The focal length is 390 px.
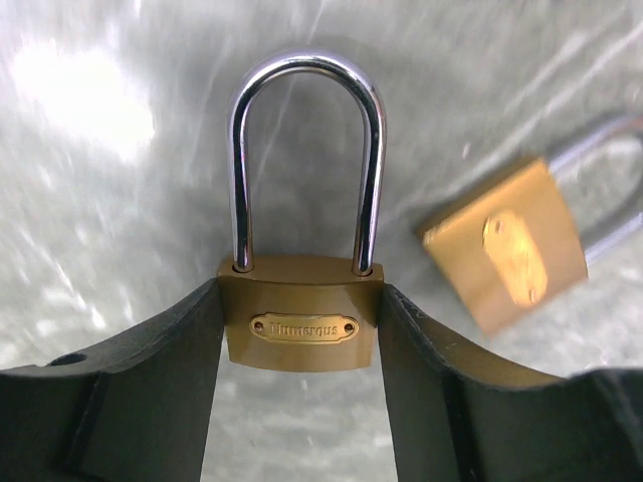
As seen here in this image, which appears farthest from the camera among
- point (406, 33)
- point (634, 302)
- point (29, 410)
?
point (634, 302)

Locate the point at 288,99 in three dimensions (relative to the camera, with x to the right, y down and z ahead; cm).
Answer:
(-1.0, -4.5, 12.4)

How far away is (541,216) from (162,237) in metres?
0.137

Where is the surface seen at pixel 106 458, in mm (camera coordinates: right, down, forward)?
(-36, 37, 66)

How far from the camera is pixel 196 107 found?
0.120 meters

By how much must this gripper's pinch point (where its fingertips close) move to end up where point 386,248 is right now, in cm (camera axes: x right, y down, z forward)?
(3.2, -1.6, 0.8)

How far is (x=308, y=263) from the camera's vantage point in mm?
136

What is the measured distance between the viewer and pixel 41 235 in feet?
0.430

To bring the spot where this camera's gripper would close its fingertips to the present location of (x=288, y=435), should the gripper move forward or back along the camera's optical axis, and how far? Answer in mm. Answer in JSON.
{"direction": "forward", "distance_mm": 54}

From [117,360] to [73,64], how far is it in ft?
0.283

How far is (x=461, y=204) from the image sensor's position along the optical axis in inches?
5.68

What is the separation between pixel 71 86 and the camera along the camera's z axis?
11.2cm

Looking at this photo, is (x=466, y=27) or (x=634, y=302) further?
(x=634, y=302)

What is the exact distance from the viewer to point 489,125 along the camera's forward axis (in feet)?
0.457

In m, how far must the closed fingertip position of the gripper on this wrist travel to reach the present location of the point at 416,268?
0.049

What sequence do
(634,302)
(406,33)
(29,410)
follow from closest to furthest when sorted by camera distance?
(29,410) → (406,33) → (634,302)

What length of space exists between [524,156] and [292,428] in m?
0.166

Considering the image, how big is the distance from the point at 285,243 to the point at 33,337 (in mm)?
104

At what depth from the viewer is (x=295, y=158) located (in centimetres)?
13.3

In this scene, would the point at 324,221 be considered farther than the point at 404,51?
Yes

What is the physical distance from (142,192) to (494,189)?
0.121 metres

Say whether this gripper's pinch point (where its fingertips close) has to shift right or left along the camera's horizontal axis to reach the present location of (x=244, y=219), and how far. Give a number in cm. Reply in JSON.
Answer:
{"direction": "left", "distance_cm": 1.8}

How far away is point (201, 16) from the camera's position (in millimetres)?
109

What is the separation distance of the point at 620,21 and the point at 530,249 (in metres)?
0.081

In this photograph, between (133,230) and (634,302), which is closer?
(133,230)

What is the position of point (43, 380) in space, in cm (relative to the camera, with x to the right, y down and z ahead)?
(-3.4, 1.7, 4.8)

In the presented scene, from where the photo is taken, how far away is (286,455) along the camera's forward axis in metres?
0.212
